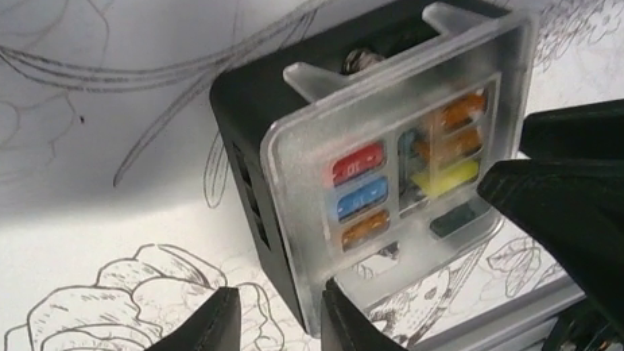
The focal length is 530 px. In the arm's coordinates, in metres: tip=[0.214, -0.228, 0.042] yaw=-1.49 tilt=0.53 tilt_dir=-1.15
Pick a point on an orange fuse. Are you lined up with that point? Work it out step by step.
Orange fuse: pixel (375, 223)
Going straight down, the gripper lands at: (210, 223)
Error right in the image ≈ 0.039 m
Error up in the image ≈ 0.011 m
Image right, in the arm's axes = (cos(yaw), sin(yaw)) = (cos(-1.49), sin(-1.49)) = (0.081, -0.997)
Image up, in the arm's axes = (-sin(yaw), cos(yaw)) = (0.997, 0.081)
Move = error right × image right + error up × image up = 0.039 × (0.081, -0.997) + 0.011 × (0.997, 0.081) = (0.014, -0.038) m
New position = tip + move = (0.214, -0.228) + (0.014, -0.038) = (0.228, -0.266) m
Length of the move = √(0.014² + (-0.038)²) = 0.040 m
Lined up (within 0.02 m)? 0.040 ≥ 0.02, so no
